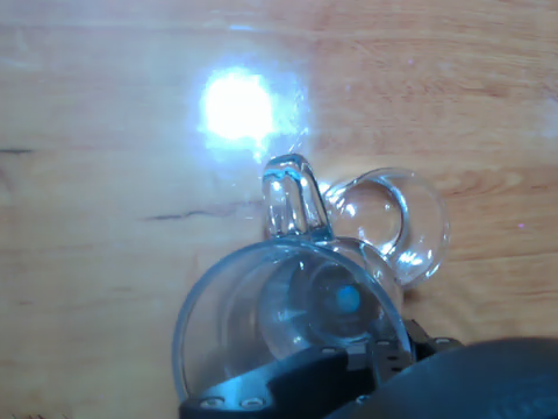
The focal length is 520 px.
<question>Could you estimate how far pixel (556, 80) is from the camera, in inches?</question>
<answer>18.5 in</answer>
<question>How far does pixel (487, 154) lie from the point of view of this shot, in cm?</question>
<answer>46.9 cm</answer>
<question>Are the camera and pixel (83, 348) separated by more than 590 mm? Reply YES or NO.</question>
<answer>NO</answer>
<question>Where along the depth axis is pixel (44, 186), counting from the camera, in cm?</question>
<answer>45.4 cm</answer>
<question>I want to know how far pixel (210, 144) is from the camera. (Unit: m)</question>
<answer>0.458 m</answer>
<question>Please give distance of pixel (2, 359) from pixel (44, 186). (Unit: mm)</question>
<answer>150 mm</answer>
